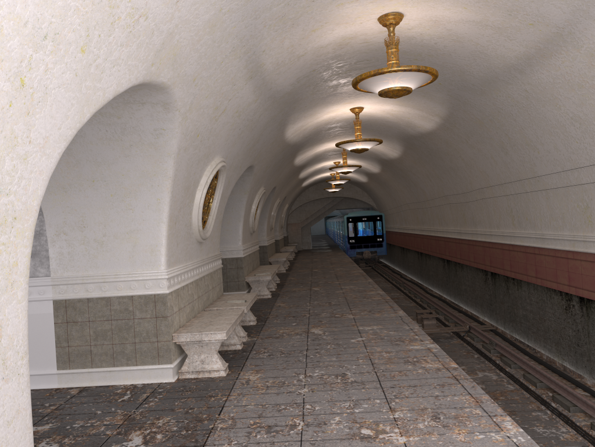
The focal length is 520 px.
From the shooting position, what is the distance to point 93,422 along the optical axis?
458 centimetres

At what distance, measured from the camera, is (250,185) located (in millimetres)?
11236

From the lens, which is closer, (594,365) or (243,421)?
(243,421)

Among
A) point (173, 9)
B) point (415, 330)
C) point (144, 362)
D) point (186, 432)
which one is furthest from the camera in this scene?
point (415, 330)

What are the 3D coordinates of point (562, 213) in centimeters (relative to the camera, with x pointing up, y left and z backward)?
(16, -415, -808)

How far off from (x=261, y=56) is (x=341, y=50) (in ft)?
5.52

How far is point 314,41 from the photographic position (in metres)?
6.21

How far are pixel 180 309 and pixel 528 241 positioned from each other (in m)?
6.57

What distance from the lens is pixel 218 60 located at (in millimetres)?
4864

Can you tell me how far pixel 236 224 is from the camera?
11.7 metres

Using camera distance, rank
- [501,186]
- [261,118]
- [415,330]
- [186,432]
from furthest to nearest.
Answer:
[501,186] → [261,118] → [415,330] → [186,432]

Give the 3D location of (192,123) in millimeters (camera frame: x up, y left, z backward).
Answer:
(1041, 1096, -5353)

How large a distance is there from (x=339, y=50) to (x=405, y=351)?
4017mm

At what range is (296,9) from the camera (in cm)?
508

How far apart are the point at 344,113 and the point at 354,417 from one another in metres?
8.07

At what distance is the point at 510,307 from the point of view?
10882mm

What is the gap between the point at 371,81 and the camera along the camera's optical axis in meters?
5.89

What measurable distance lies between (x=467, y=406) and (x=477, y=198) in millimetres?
8258

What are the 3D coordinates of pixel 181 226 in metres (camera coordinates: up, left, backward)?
(-0.04, 1.41, -6.28)

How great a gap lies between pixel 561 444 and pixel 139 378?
4.96 meters

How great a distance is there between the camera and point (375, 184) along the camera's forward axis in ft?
80.3

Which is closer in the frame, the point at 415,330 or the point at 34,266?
the point at 34,266

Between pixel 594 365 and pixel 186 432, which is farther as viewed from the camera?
pixel 594 365
